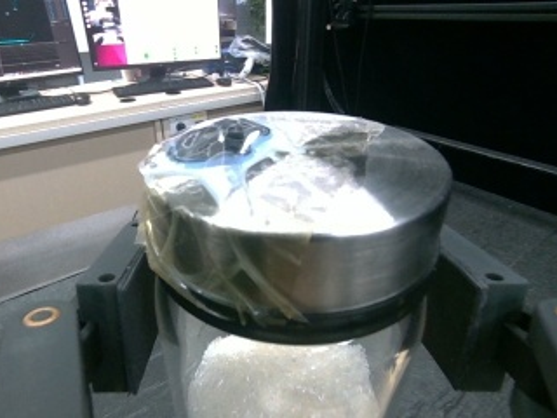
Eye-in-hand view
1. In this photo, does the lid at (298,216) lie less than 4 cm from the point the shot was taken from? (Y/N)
N
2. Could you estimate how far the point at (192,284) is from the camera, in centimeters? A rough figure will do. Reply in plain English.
The camera is separated from the point at (192,284) by 7 cm.
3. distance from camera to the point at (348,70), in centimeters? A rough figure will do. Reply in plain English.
The point at (348,70) lies at roughly 135 cm from the camera.
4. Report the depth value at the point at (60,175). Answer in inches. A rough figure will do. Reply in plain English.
From the viewpoint of this photo, the point at (60,175) is 54 in away.
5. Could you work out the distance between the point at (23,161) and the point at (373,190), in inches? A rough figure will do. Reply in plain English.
The segment joining the point at (23,161) and the point at (373,190) has a length of 60 in.
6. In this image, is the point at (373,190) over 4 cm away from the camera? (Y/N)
Y
